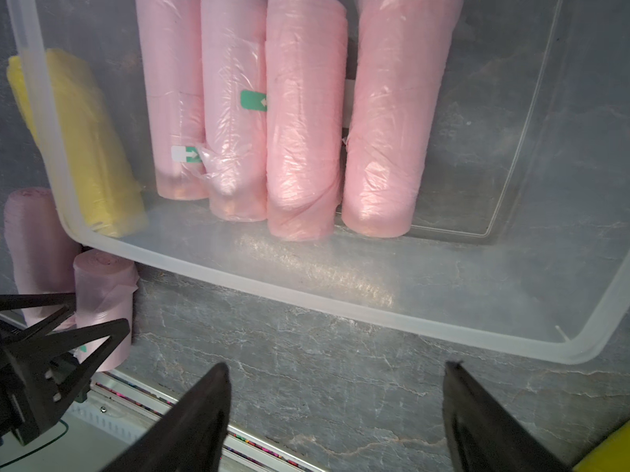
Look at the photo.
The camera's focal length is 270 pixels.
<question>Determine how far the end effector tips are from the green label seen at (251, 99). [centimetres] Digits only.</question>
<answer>15.2</answer>
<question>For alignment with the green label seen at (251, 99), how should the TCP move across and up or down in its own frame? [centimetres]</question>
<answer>5.2 to the left / 8.2 up</answer>
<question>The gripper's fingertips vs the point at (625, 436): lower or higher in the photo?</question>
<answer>Higher</answer>
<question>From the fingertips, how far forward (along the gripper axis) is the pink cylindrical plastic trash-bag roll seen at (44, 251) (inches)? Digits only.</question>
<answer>6.0</answer>
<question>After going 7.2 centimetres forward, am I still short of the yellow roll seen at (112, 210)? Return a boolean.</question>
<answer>True</answer>
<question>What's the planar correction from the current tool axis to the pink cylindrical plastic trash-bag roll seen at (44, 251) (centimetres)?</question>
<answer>27.9 to the left / 4.2 down</answer>
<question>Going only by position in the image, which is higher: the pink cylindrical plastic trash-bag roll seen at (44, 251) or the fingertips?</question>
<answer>The pink cylindrical plastic trash-bag roll seen at (44, 251)</answer>
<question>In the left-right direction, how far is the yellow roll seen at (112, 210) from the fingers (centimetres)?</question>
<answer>18.4 to the left</answer>
